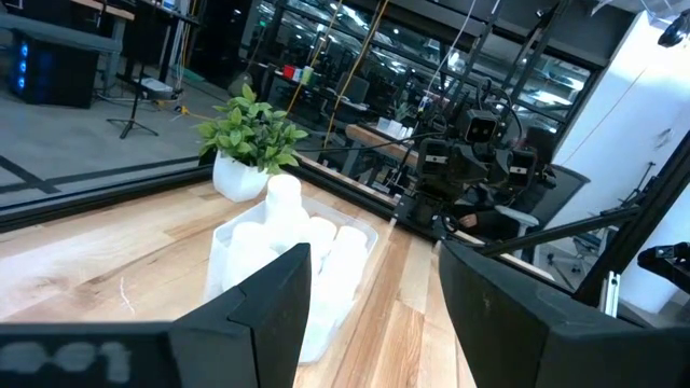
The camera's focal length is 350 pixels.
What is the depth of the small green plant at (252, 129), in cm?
51.1
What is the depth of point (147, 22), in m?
3.467
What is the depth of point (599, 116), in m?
3.106
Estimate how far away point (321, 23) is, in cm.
400.0
